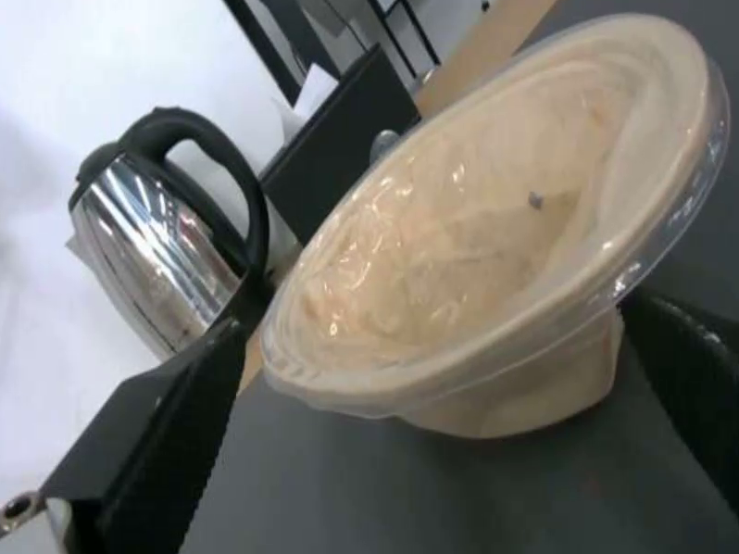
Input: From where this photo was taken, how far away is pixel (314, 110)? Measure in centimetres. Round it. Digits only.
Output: 63
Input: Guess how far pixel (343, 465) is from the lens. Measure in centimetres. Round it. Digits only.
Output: 25
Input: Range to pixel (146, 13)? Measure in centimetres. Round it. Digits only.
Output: 63
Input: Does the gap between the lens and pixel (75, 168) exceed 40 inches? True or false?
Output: false
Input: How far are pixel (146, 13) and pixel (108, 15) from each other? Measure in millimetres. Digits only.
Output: 48
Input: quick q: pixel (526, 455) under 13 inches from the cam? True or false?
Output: true
